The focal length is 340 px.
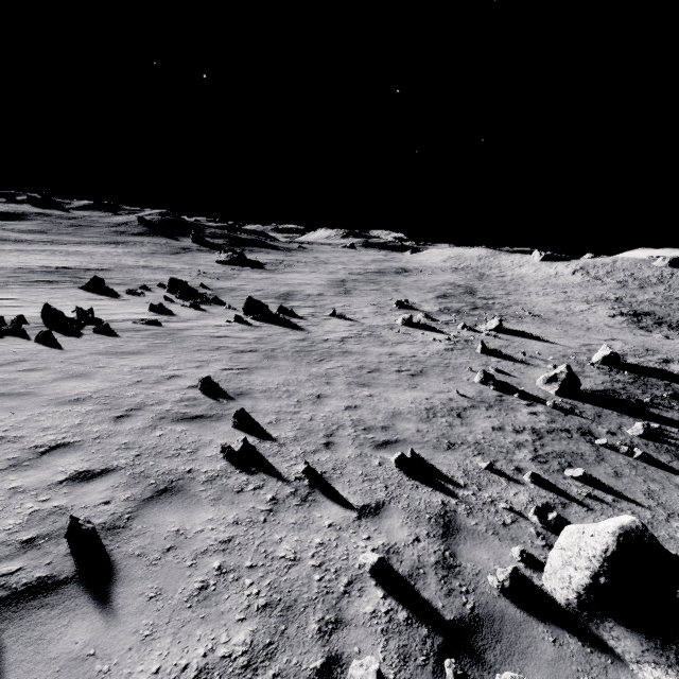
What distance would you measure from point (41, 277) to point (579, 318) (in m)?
50.5

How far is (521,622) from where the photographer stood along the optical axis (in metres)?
3.72

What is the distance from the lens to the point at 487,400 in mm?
11859

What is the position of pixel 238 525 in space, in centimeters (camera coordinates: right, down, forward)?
(-130, 240, 437)

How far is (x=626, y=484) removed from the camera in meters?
7.57

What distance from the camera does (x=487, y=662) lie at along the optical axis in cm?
323

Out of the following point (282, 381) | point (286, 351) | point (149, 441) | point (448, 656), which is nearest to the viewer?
point (448, 656)

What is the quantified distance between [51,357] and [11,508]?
24.8ft

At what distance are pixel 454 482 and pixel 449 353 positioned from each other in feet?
39.8

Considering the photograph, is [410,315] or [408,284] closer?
[410,315]

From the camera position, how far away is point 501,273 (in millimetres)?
70688

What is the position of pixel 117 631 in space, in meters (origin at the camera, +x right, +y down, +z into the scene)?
(-1.92, 2.52, 2.93)

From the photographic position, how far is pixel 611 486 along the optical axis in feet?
24.1

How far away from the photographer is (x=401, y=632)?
132 inches

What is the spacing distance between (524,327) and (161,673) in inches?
1175

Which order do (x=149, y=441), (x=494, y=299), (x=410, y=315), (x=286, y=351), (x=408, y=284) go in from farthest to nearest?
(x=408, y=284) > (x=494, y=299) > (x=410, y=315) > (x=286, y=351) > (x=149, y=441)

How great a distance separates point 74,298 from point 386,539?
84.0 ft

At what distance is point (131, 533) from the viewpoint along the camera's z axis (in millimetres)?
3973

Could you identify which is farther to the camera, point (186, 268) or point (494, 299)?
point (186, 268)

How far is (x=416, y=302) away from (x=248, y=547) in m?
32.9

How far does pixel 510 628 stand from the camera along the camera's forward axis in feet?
11.9

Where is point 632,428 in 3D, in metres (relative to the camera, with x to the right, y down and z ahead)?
(9.44, 2.85, 10.93)

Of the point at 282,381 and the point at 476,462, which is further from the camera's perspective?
the point at 282,381
